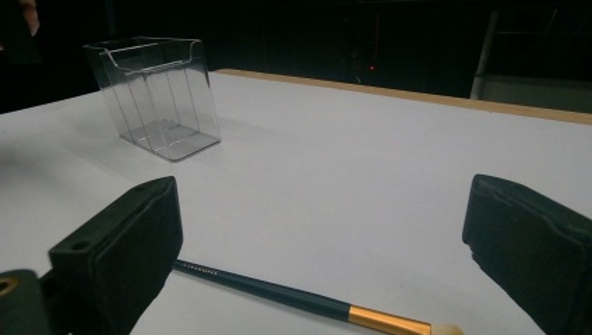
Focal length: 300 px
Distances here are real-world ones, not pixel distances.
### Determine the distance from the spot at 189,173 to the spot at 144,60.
5.6 inches.

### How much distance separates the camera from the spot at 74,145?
13.4 inches.

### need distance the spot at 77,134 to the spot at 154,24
33.5 inches.

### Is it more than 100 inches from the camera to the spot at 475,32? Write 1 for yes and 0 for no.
0

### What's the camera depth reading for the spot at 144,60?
12.5 inches.

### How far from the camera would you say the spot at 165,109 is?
10.6 inches.

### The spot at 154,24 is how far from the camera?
41.3 inches.

